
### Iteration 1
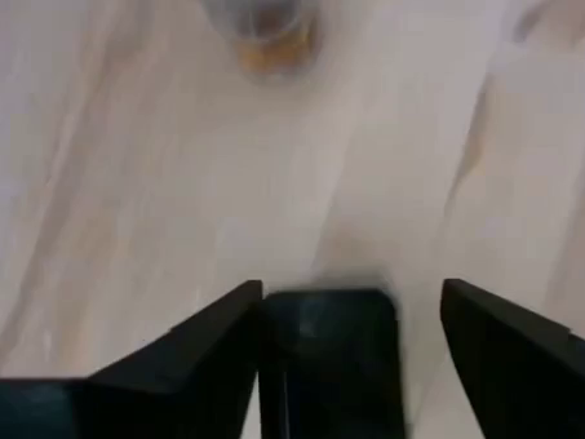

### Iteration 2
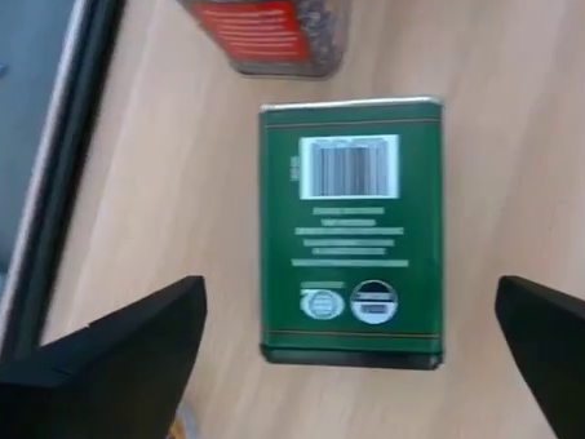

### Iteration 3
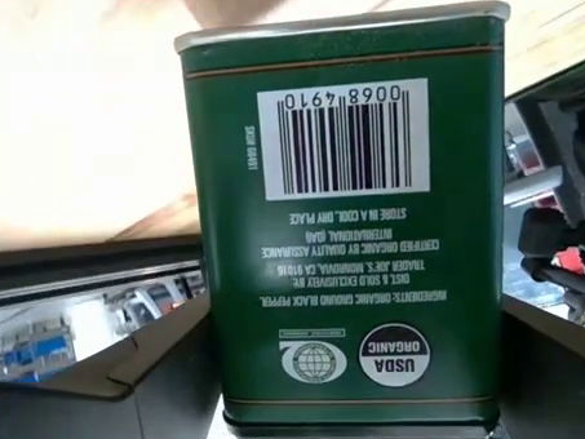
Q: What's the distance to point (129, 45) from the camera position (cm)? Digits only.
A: 8.9
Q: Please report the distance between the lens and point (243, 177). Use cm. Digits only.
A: 7.5
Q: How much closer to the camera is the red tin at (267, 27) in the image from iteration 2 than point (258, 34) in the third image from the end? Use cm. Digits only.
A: 3.5
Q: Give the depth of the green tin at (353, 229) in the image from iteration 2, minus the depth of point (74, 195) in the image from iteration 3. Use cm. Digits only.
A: -4.0
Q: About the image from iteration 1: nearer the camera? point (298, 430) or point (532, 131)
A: point (298, 430)
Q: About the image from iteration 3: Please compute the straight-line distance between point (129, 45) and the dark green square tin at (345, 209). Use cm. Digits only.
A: 5.7
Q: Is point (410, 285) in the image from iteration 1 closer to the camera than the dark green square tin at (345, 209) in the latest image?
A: Nope.
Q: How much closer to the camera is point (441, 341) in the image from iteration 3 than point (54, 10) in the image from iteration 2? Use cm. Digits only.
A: 104.5
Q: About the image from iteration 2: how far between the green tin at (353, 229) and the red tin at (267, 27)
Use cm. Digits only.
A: 6.2
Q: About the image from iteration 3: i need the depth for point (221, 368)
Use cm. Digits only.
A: 8.3
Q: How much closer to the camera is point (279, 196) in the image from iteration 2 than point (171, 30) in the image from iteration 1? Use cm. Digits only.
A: 6.4
